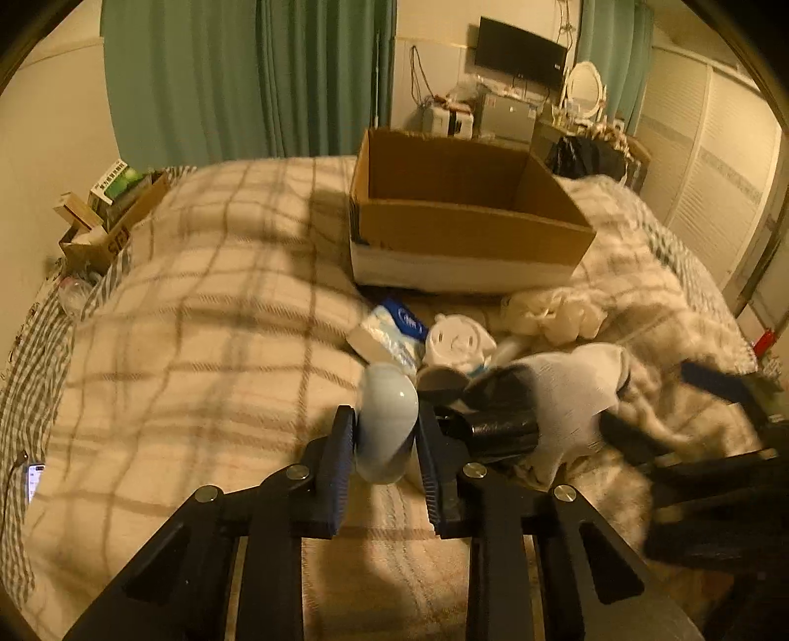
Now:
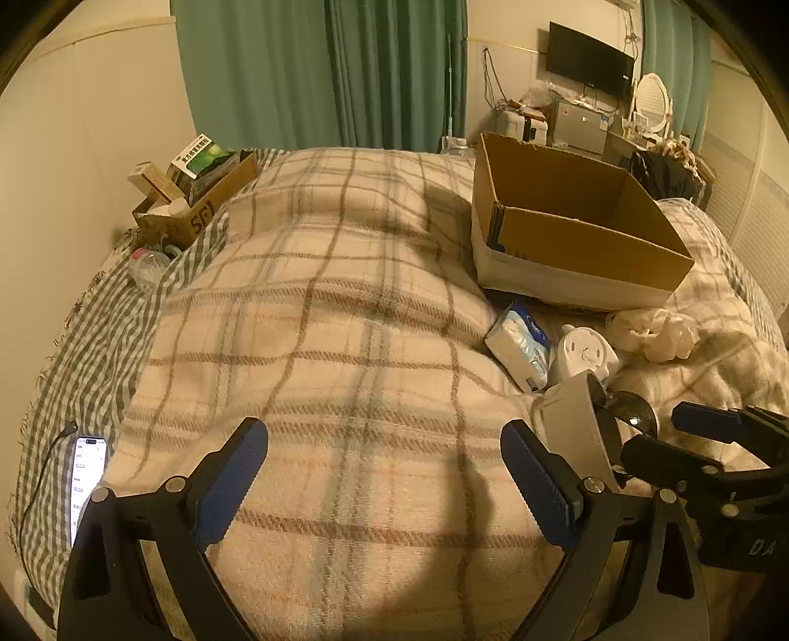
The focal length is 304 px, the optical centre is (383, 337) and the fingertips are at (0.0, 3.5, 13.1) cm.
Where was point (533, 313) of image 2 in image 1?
[411, 305]
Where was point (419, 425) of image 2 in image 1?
[259, 424]
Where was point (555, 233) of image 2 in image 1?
[424, 220]
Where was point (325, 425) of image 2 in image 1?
[181, 426]
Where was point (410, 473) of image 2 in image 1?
[247, 467]
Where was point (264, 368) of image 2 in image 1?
[149, 382]
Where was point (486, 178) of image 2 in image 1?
[363, 175]
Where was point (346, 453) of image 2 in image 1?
[197, 450]
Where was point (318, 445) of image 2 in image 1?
[176, 444]
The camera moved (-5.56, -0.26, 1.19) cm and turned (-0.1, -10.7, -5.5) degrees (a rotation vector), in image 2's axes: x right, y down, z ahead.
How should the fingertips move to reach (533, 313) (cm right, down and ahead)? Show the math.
Same point in image 1: (411, 305)
Lens distortion: too large to triangulate
Depth: about 26.8 cm
Right of the camera: about 14.5 cm
Down from the camera: about -2.3 cm
From the fingertips = (right, down, depth) - fingertips = (14.5, -2.3, 26.8) - (0.0, 3.5, 13.1) = (14.5, -5.8, 13.7) cm
Would closing now pinch that exact spot? no
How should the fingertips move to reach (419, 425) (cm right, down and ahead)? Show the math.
Same point in image 1: (259, 424)
Lens distortion: too large to triangulate
Depth: about 13.5 cm
Right of the camera = (x - centre x) * depth / focal length = (419 - 383) * 13.5 / 304 = 1.6 cm
Down from the camera = (y - centre y) * depth / focal length = (425 - 337) * 13.5 / 304 = 3.9 cm
From the fingertips = (right, down, depth) - fingertips = (1.6, 3.9, 13.5) - (0.0, 3.5, 13.1) = (1.6, 0.4, 0.4) cm
Would closing now pinch that exact spot? yes
